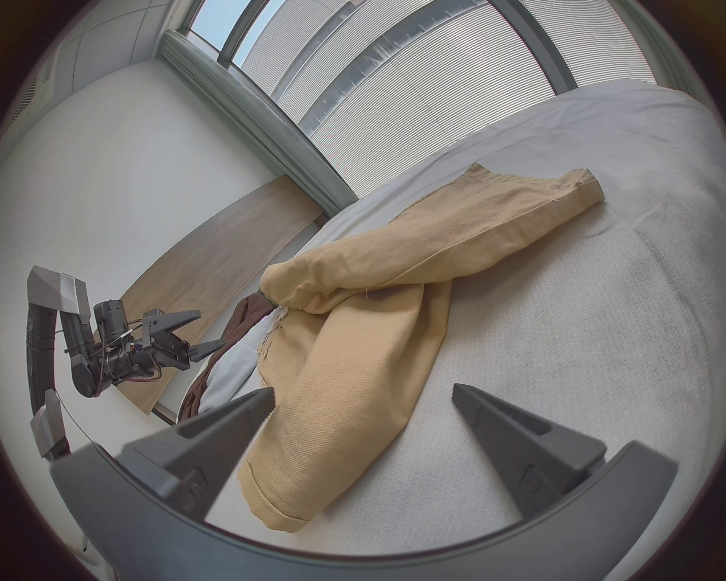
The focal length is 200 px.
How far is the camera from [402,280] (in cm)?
11.2

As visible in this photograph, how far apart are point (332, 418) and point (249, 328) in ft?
1.229

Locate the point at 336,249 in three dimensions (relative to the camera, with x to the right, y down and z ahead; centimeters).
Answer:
(-2.0, -3.1, 14.4)

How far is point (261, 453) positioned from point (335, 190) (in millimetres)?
1324

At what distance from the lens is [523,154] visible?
185mm

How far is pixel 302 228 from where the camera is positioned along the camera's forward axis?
1.175 meters

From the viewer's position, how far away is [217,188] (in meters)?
0.912

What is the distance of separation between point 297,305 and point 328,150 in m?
1.309

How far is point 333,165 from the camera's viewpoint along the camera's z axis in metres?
1.170

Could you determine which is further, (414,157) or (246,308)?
(414,157)

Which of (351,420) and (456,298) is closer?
(351,420)

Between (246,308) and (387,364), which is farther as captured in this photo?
(246,308)

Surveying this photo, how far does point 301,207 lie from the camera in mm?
1213

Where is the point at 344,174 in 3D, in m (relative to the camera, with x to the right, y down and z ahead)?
(-0.125, -0.777, 1.184)

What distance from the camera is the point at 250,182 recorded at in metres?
1.072

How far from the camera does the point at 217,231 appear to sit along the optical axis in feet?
2.706

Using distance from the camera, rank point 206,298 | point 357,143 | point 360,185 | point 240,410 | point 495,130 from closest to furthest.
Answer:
1. point 240,410
2. point 495,130
3. point 206,298
4. point 357,143
5. point 360,185

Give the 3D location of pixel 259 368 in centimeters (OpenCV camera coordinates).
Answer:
(-14.4, 10.8, 24.3)

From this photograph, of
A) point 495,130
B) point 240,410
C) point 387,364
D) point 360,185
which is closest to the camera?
point 240,410

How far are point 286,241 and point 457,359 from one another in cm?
115.1

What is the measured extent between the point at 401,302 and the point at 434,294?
0.024m

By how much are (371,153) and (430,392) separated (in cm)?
128.4

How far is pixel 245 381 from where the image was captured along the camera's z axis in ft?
0.953
